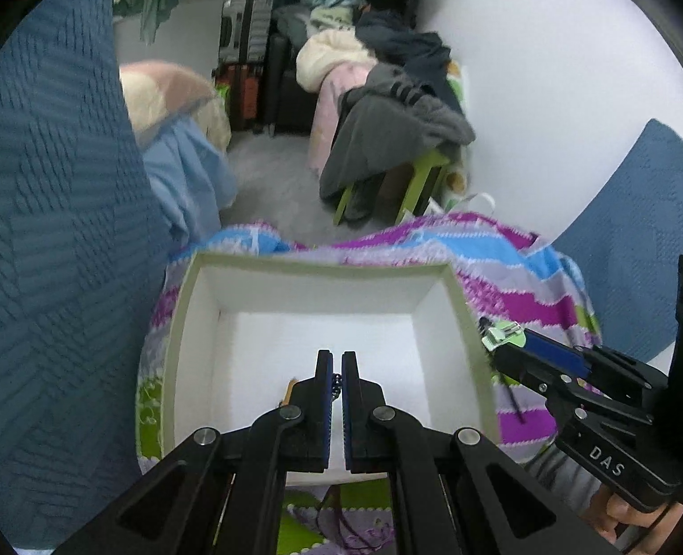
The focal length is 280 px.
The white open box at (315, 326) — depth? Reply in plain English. Somewhere near 31.2cm.
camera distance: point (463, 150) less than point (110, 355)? No.
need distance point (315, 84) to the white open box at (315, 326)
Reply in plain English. Approximately 112.9cm.
